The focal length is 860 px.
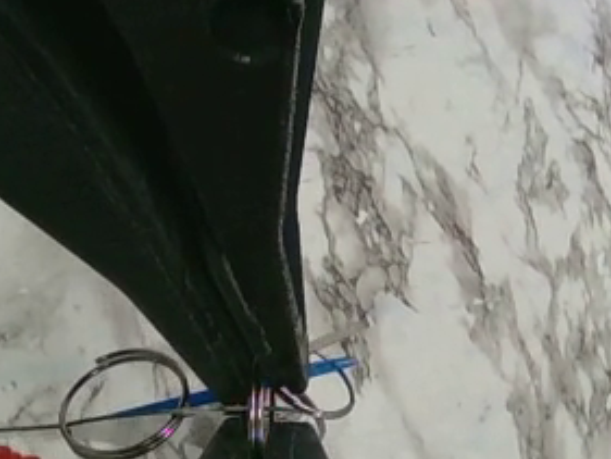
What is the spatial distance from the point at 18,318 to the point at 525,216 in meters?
0.300

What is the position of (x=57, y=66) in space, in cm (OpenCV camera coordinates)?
(-2.2, -1.4, 7.6)

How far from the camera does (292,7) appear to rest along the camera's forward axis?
74 mm

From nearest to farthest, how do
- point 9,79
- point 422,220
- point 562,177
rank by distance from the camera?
point 9,79, point 422,220, point 562,177

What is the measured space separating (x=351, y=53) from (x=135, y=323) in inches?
7.58

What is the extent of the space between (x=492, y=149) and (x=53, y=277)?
27.0cm

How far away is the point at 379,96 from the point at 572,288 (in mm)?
169

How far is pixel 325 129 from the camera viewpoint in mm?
454

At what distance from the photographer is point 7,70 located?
74 mm

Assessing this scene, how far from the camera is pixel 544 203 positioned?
0.524 m

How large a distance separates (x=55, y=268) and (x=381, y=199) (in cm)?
17.9

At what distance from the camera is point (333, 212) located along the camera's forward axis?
1.460ft

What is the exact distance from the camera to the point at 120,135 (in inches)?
3.45

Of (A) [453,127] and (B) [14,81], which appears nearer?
(B) [14,81]

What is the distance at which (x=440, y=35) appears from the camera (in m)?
0.509

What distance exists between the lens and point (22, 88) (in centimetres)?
7.7

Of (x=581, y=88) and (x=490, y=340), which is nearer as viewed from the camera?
(x=490, y=340)

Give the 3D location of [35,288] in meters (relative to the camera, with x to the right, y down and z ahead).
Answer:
(-0.114, 0.025, 0.361)

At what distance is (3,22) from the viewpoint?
7.0cm

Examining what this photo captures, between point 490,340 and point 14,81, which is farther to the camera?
point 490,340

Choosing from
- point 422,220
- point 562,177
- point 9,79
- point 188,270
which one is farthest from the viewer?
point 562,177

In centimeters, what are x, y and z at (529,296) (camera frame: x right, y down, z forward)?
(13.1, 4.0, 50.2)

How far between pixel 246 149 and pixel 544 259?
0.451m
